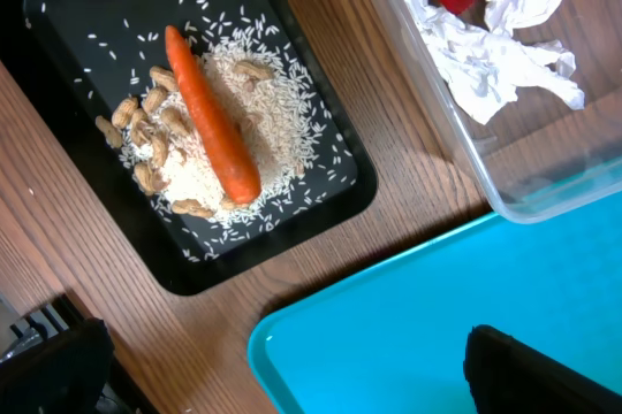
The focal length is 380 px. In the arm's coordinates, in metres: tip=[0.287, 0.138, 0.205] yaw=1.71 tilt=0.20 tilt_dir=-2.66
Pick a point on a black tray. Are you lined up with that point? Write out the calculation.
Black tray: pixel (38, 39)
Going straight down, the gripper lands at: (306, 180)
Error right in the image: about -0.206 m
Error up in the image: about 0.106 m
Image right, in the arm's axes = (cos(yaw), sin(yaw)) = (cos(1.71), sin(1.71)) = (-0.139, 0.990)
Image up, in the arm's axes = (-sin(yaw), cos(yaw)) = (-0.990, -0.139)
Move = error right * image right + error up * image up = -0.206 * (-0.139, 0.990) + 0.106 * (-0.990, -0.139) = (-0.076, -0.219) m
Goal = tip + move = (0.287, 0.138) + (-0.076, -0.219) = (0.211, -0.081) m
Length of the move = sqrt((-0.076)^2 + (-0.219)^2) = 0.232 m
Lined up (within 0.02 m)? 0.232 >= 0.02, so no
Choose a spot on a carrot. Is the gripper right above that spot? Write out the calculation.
Carrot: pixel (227, 153)
Going straight down, the gripper lands at: (306, 180)
Error right in the image: about -0.055 m
Error up in the image: about 0.025 m
Image right, in the arm's axes = (cos(yaw), sin(yaw)) = (cos(1.71), sin(1.71)) = (-0.139, 0.990)
Image up, in the arm's axes = (-sin(yaw), cos(yaw)) = (-0.990, -0.139)
Move = error right * image right + error up * image up = -0.055 * (-0.139, 0.990) + 0.025 * (-0.990, -0.139) = (-0.017, -0.058) m
Goal = tip + move = (0.287, 0.138) + (-0.017, -0.058) = (0.270, 0.080) m
Length of the move = sqrt((-0.017)^2 + (-0.058)^2) = 0.060 m
Lined up (within 0.02 m)? 0.060 >= 0.02, so no
